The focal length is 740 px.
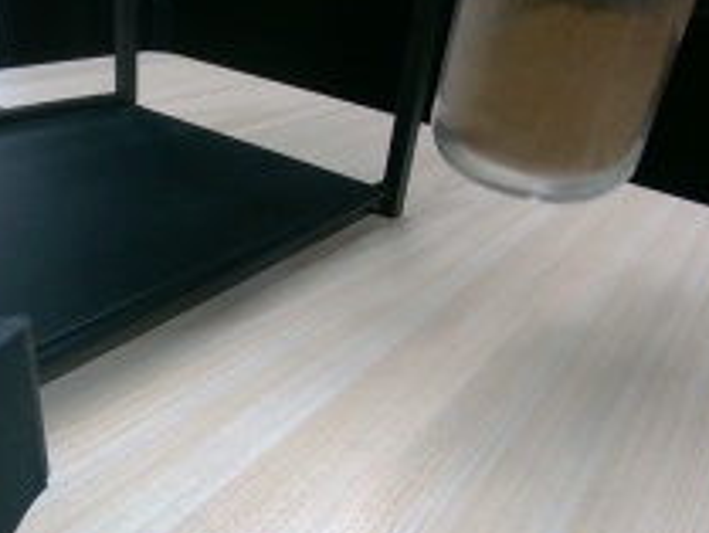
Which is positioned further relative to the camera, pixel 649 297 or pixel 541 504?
pixel 649 297

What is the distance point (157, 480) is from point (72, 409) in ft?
0.13

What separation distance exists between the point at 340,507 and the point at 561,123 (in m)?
0.11

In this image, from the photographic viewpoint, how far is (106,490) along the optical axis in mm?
182

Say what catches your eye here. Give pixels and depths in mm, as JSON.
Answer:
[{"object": "jar", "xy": [561, 66], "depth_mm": 177}]

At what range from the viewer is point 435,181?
1.403ft

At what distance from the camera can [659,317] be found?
315mm

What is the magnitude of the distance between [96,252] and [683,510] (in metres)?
0.22

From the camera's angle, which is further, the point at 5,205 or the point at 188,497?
the point at 5,205

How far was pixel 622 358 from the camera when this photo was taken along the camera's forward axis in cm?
27.9

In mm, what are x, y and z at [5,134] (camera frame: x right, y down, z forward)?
(-183, -69, 380)

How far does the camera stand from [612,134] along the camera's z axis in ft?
0.60

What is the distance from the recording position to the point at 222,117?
19.20 inches

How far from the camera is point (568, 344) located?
282mm

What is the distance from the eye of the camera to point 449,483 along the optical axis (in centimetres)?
20.3

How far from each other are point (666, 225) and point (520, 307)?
159 mm

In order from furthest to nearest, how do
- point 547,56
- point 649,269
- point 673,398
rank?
point 649,269
point 673,398
point 547,56

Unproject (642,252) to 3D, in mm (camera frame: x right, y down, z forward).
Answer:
(145, -7, 376)
